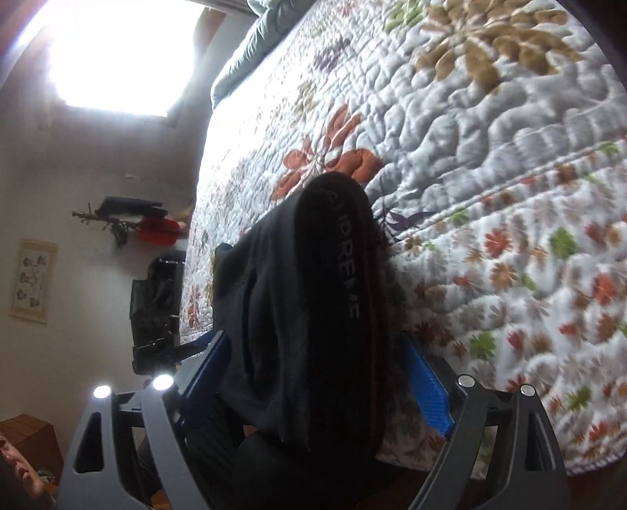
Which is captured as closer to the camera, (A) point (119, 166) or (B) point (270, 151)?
(B) point (270, 151)

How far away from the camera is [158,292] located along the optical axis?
1.917 metres

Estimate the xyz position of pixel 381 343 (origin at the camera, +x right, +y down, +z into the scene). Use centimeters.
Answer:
(4.2, 4.8, 14.2)

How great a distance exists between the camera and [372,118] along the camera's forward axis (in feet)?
0.512

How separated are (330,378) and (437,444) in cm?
8.1

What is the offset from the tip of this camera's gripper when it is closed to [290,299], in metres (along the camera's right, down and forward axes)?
(-0.014, -0.018, 0.002)

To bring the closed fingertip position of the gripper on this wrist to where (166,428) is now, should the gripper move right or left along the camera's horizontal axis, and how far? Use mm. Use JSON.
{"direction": "left", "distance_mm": 45}

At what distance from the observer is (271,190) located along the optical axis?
306 mm

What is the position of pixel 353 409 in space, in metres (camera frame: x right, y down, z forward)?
(0.023, 0.083, 0.122)

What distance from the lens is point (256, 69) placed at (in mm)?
756

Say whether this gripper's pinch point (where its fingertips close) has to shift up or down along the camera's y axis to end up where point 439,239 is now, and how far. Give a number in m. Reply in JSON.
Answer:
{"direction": "up", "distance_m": 0.052}

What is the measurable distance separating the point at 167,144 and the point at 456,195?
295.7 cm

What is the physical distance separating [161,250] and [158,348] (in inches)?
97.96

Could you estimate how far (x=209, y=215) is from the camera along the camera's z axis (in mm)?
707

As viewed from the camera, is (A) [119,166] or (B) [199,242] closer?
(B) [199,242]

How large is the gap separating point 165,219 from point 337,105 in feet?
8.393

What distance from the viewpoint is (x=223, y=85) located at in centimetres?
106.1

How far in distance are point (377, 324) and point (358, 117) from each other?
0.162m

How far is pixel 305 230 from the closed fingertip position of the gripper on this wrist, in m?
0.056

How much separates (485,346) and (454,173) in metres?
0.093

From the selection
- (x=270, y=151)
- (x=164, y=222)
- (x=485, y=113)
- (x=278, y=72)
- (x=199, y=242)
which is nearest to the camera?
(x=485, y=113)

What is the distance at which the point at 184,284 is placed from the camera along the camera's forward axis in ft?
3.285

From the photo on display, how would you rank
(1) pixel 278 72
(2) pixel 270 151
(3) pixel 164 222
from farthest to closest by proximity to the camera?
(3) pixel 164 222 > (1) pixel 278 72 > (2) pixel 270 151

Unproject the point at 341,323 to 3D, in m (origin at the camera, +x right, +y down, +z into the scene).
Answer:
(0.015, 0.030, 0.127)

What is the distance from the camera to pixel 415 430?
0.114 metres

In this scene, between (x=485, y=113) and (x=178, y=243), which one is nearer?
(x=485, y=113)

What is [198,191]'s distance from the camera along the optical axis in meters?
1.172
